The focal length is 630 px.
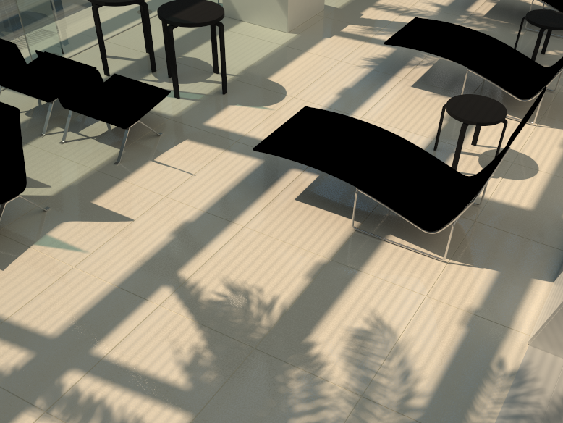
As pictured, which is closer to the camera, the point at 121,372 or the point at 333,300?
the point at 121,372

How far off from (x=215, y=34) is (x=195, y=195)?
2.50 metres

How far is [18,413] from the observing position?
3.78 m

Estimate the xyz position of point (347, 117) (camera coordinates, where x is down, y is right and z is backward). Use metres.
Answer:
(-0.82, 0.60, -5.99)

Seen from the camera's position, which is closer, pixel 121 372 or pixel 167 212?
pixel 121 372

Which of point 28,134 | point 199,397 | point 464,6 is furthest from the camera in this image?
point 464,6

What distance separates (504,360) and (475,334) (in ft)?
0.94

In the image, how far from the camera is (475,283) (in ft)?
16.0

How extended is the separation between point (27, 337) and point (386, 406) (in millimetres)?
2497

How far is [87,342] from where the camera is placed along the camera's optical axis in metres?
4.29

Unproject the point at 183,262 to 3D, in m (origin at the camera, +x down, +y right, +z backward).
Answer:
(0.40, -0.77, -5.01)

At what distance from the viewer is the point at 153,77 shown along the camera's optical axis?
7.68 meters

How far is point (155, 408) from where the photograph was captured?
12.6 ft

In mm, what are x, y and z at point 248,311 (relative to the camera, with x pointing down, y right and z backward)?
(718, -242, -4563)

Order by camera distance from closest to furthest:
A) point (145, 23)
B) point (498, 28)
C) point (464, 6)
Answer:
point (145, 23) → point (498, 28) → point (464, 6)

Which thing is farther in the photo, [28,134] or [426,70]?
[426,70]

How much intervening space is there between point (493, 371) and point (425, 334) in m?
0.54

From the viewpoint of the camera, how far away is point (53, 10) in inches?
277

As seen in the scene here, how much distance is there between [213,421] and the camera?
3.75 metres

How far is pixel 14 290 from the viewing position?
4707 mm

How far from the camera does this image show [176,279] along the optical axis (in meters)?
4.85

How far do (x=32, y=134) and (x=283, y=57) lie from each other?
10.3 feet

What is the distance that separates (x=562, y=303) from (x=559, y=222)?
1691 mm
